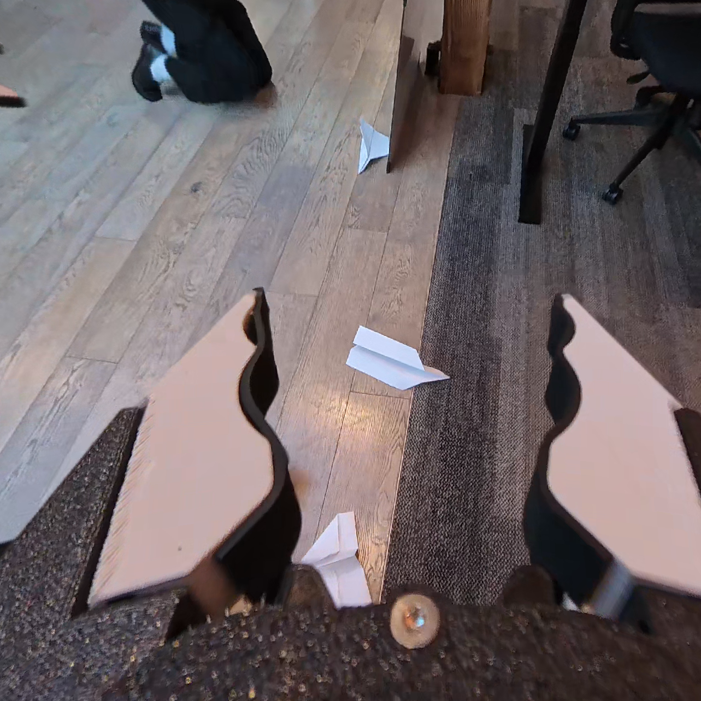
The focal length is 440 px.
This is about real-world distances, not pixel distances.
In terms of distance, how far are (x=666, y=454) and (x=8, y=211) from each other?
84.22 inches

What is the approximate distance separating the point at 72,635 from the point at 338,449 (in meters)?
1.088

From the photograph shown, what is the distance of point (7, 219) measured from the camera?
1.719 metres

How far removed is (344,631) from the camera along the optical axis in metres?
0.052

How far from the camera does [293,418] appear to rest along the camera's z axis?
118.8 cm

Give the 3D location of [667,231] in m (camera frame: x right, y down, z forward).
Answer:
(1.099, -0.410, 1.360)

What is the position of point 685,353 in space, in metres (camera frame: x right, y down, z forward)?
(0.964, 0.010, 1.133)

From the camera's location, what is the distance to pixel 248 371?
10.2 cm

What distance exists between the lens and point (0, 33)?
8.165 ft

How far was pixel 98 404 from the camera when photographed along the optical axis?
128.5cm

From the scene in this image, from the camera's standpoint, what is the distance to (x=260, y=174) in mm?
1718

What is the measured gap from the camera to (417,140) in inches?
68.35

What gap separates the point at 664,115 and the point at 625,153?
0.203 m

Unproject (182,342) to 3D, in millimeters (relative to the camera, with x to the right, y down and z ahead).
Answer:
(-468, -26, 1356)

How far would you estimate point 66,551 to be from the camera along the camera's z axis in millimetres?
70

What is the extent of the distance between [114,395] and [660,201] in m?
1.876
